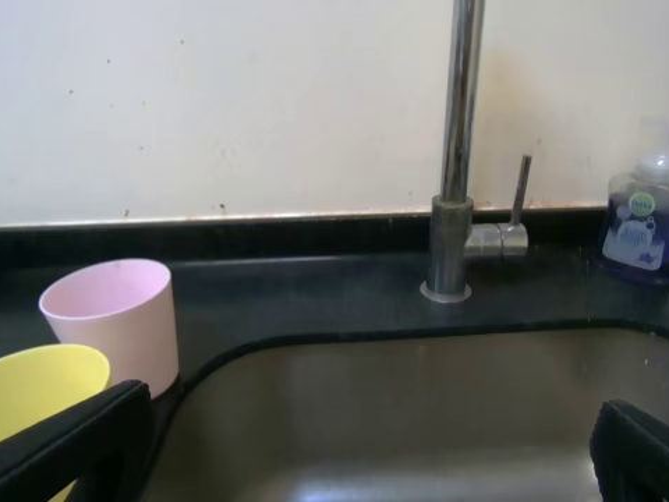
The distance between the lens and point (533, 127) is 46.8 cm.
The distance between the lens and point (457, 216) is 38.5 cm.
The distance between the lens and the blue soap bottle located at (648, 216) is 42.2 cm.
The distance between the lens and the pink cup located at (112, 324) is 28.4 cm.
The distance between the lens and the faucet located at (456, 154) is 37.2 cm.
The distance between the lens and point (425, 481) is 32.1 cm.
The z-distance from the camera to point (455, 299) is 41.5 cm.
Weighing point (197, 113) against point (404, 368) for camera distance, the nearer is point (404, 368).
